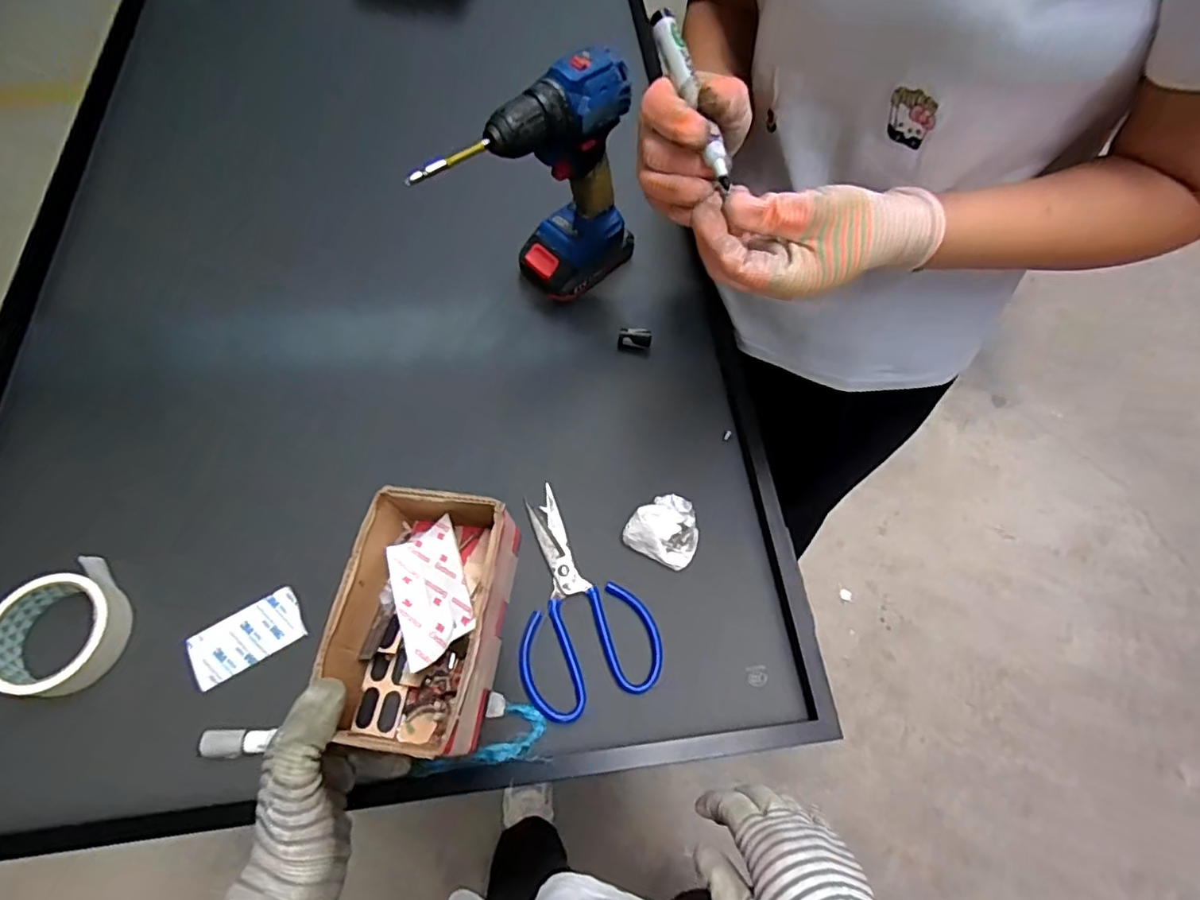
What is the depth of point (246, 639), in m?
0.50
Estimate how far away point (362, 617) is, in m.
0.33
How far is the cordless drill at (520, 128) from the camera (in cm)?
57.2
